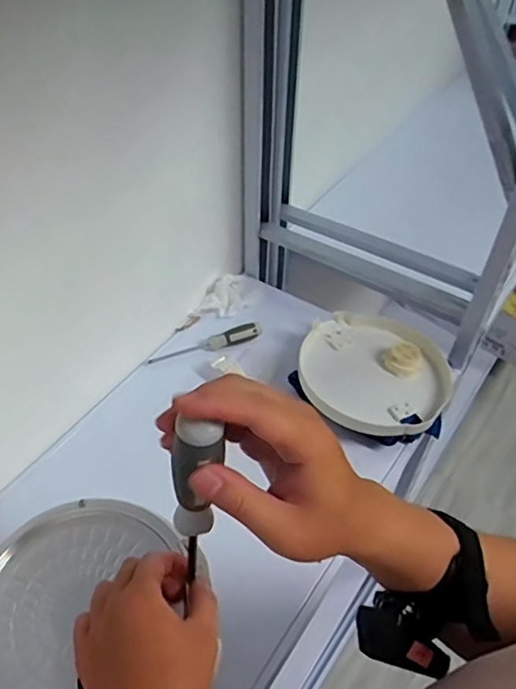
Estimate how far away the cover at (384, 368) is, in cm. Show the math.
Endpoints: (294, 375), (453, 375)
Actual size ≈ 23.0 cm
Size in pixels = 453 − 294 = 159 px
Focal length ≈ 550 px
Distance from the camera = focal length × actual size / size in pixels = 550 × 23.0 / 159 = 79.6 cm
